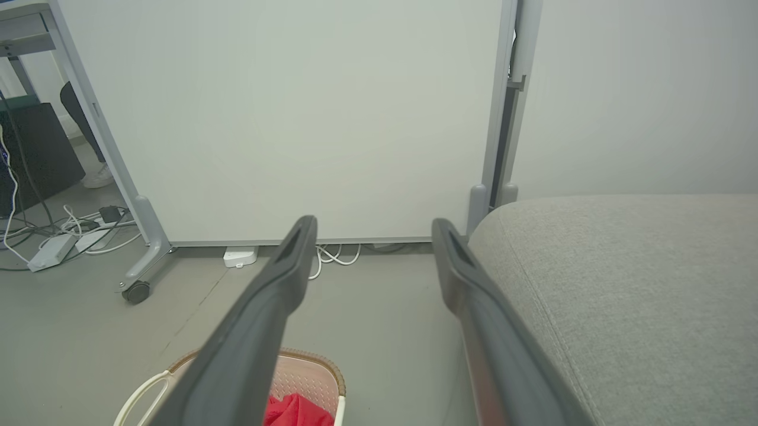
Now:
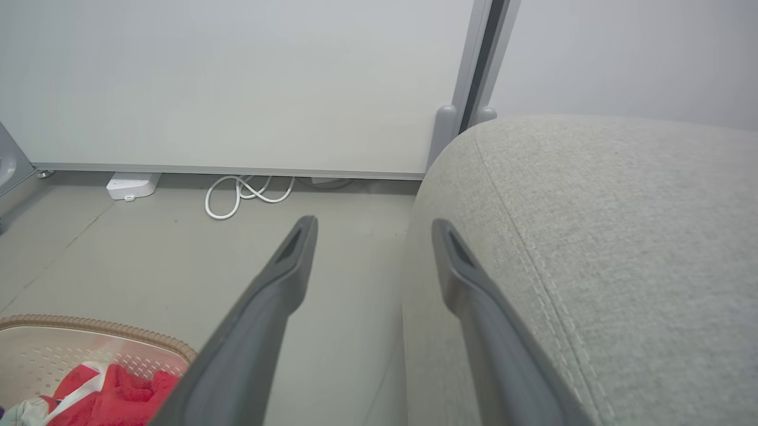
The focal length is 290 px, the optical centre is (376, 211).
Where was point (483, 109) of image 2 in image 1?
[507, 185]
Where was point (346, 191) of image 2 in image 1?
[402, 253]
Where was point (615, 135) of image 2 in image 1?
[584, 212]
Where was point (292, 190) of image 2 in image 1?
[360, 254]
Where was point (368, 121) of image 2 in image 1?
[418, 200]
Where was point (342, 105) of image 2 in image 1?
[400, 190]
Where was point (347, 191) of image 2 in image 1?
[403, 253]
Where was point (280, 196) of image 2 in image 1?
[351, 259]
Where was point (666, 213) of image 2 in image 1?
[599, 258]
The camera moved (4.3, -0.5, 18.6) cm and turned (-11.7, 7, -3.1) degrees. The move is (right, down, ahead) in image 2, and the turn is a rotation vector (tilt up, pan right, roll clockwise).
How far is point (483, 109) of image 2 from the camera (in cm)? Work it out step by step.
Match in image 1: (507, 185)
Lens distortion: small
Corrected for the turn = (507, 185) rotated by (11.7, -7, 3.1) degrees = (473, 132)
Disparity in y = 132 − 109 = 23 px
Pixels from centre = 132 − 211 = -79 px
Depth = (focal length × move down − pixels from centre × move ahead) ÷ disparity = (290 × (-0.5) − (-79) × 18.6) ÷ 23 = (-145 − (-1469.4)) ÷ 23 = 1324.4 ÷ 23 = 57.6 cm
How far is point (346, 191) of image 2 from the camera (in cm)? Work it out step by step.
Match in image 1: (402, 253)
Lens distortion: small
Corrected for the turn = (402, 253) rotated by (11.7, -7, 3.1) degrees = (366, 194)
Disparity in x = 366 − 346 = 20 px
Pixels from centre = 366 − 376 = -10 px
Depth = (focal length × move right − pixels from centre × move ahead) ÷ disparity = (290 × 4.3 − (-10) × 18.6) ÷ 20 = (1247 − (-186)) ÷ 20 = 1433 ÷ 20 = 71.7 cm
